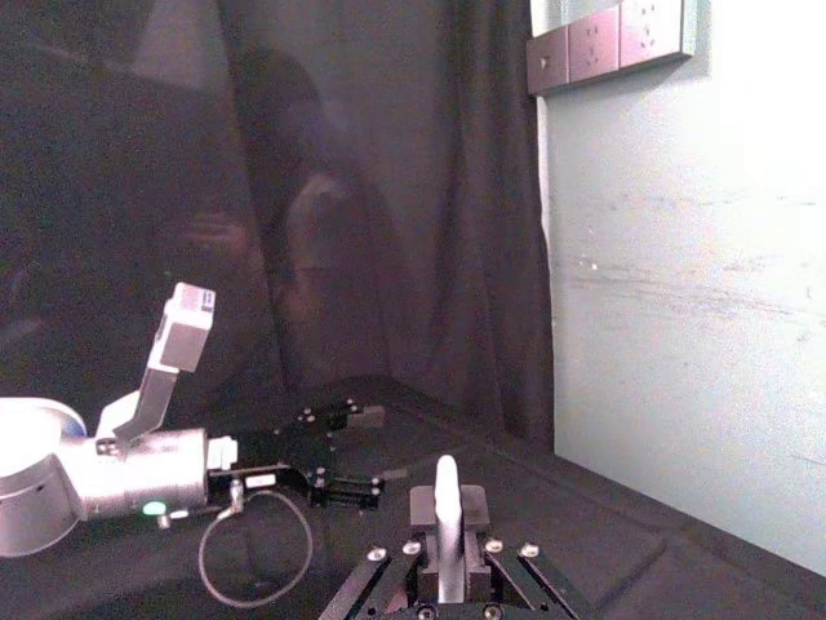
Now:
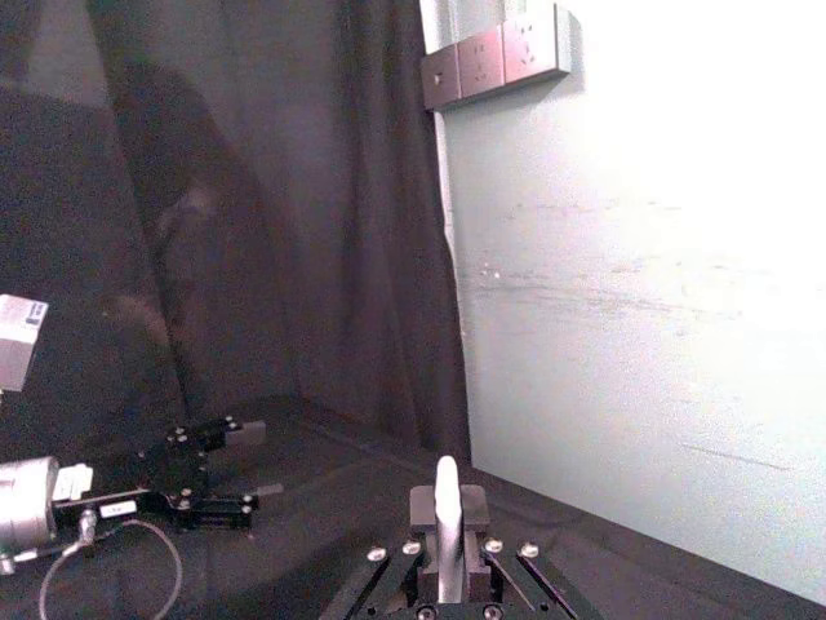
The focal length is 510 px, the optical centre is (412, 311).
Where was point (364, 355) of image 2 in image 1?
[454, 341]
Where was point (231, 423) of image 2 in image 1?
[352, 406]
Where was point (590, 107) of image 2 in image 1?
[714, 94]
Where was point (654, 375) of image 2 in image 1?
[767, 380]
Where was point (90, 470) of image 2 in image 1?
[235, 443]
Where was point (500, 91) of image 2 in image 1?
[612, 75]
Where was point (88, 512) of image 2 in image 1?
[236, 481]
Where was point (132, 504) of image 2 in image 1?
[272, 477]
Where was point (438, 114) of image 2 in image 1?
[541, 99]
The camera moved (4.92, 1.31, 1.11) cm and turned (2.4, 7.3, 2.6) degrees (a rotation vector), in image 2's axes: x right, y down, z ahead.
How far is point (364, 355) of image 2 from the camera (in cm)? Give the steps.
Same point in image 1: (454, 341)
Lens distortion: small
With the camera's turn undone = (454, 341) rotated by (-2.4, -7.3, -2.6) degrees = (391, 362)
Shift in x = 391 - 364 = 27 px
Pixels from centre = 391 - 412 = -21 px
Depth = (focal length · move right - pixels from centre · move ahead) / shift = (510 · 4.92 - (-21) · 1.11) / 27 = (2509.2 - (-23.31)) / 27 = 2532.51 / 27 = 93.8 cm
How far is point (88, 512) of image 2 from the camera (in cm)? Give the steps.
Same point in image 1: (236, 481)
Lens distortion: small
With the camera's turn undone = (236, 481) rotated by (-2.4, -7.3, -2.6) degrees = (165, 525)
Shift in x = 165 - 88 = 77 px
Pixels from centre = 165 - 412 = -247 px
Depth = (focal length · move right - pixels from centre · move ahead) / shift = (510 · 4.92 - (-247) · 1.11) / 77 = (2509.2 - (-274.17)) / 77 = 2783.37 / 77 = 36.1 cm
